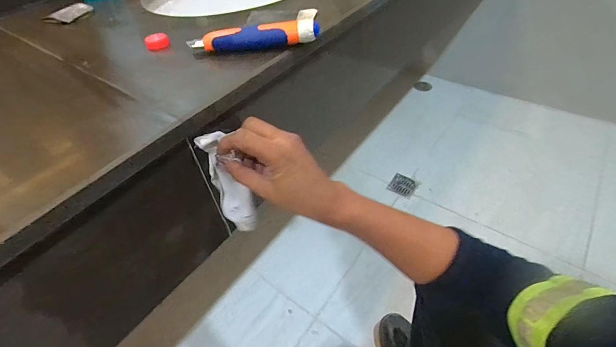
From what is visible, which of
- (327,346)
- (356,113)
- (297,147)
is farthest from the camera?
(356,113)

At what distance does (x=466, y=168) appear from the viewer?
4.681ft

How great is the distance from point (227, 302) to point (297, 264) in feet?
0.83

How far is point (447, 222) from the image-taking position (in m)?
1.21

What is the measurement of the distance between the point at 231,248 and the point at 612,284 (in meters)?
1.25

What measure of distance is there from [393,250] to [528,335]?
0.14 m

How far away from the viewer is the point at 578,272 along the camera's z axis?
1.00 m

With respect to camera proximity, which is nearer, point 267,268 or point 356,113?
point 267,268

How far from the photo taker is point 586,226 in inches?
44.28

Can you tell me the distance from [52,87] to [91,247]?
20.9 centimetres

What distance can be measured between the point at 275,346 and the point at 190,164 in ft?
2.52

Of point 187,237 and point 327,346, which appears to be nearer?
point 187,237

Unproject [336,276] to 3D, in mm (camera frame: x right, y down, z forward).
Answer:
(93, 333, 1020)

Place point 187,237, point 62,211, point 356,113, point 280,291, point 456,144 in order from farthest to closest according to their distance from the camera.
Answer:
point 356,113
point 456,144
point 280,291
point 187,237
point 62,211

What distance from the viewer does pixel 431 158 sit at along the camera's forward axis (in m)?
1.48

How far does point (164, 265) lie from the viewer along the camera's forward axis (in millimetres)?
380

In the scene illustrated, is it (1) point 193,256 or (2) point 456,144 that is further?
(2) point 456,144

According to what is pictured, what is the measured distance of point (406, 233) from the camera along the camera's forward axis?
0.37m

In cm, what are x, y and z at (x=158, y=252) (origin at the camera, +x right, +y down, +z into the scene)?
(-17.4, 9.2, 36.7)

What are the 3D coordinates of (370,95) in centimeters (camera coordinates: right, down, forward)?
(40.6, -50.4, 204.8)

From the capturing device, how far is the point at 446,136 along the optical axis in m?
1.50

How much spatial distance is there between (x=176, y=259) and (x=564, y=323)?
393 millimetres

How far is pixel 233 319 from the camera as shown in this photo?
973mm
